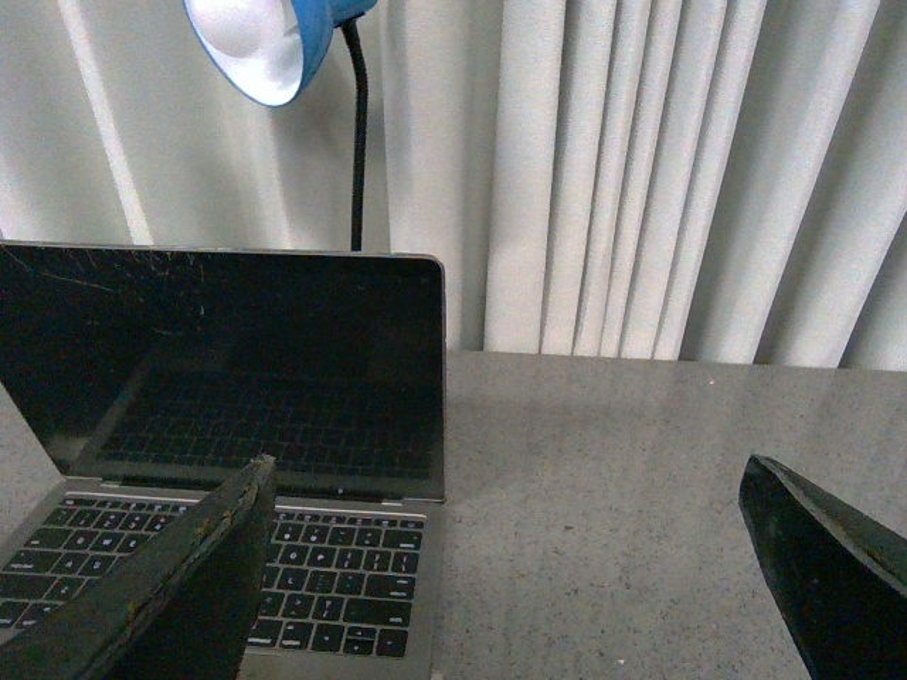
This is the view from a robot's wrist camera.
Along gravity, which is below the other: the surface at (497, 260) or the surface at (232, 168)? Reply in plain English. The surface at (497, 260) is lower.
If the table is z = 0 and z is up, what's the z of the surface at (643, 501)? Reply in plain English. It's 0.0 cm up.
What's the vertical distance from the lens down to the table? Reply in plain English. It's 32.9 cm up.
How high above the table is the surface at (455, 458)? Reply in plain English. Its height is 0.0 cm.
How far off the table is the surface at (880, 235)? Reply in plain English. It's 15.4 cm up.
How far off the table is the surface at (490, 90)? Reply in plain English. Its height is 26.7 cm.
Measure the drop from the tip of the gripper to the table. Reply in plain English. I'd estimate 25.8 cm.
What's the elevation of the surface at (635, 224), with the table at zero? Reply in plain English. It's 15.7 cm up.
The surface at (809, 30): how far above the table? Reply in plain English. Its height is 32.1 cm.
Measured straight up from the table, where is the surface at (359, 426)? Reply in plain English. Its height is 8.9 cm.
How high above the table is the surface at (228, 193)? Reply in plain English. Its height is 15.9 cm.
